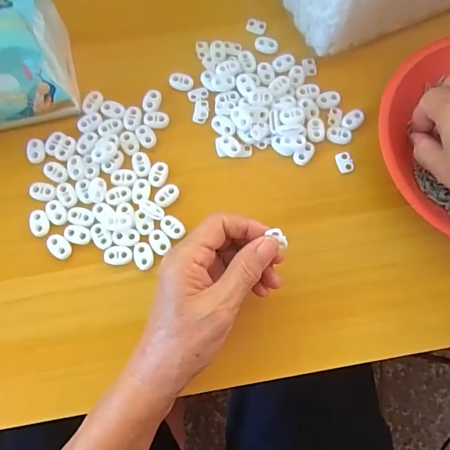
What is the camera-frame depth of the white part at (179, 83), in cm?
37.3
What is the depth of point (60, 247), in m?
0.333
